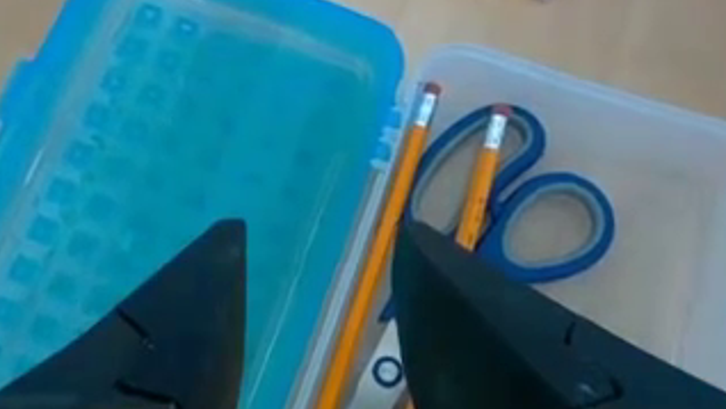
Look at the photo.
Is the spot at (x=418, y=337) in front of the spot at (x=359, y=314), as seen from the camera? True or false?
Answer: True.
From where this photo was taken, how far away is the spot at (x=71, y=321)? Measure in cm.
Answer: 27.9 centimetres.
I want to know how far the spot at (x=402, y=188) is from the camera. Measure in cm.
Answer: 29.7 centimetres.
